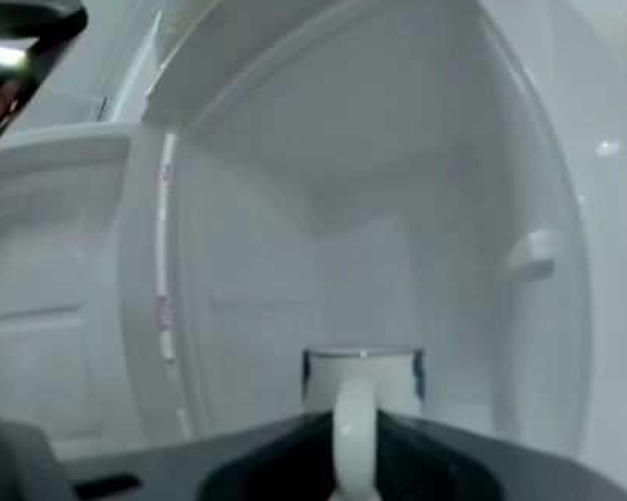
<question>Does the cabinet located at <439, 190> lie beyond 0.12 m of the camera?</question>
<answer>Yes.</answer>
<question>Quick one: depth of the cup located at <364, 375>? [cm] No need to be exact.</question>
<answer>That's 10 cm.</answer>
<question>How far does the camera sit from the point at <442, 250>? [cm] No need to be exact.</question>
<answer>Estimated at 21 cm.</answer>
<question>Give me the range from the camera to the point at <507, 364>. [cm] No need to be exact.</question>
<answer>I'd estimate 15 cm.</answer>
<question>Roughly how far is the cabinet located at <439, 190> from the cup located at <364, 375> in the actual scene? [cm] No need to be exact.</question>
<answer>About 20 cm, straight-line.</answer>
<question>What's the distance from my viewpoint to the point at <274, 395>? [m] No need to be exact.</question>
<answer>I'd estimate 0.21 m.</answer>
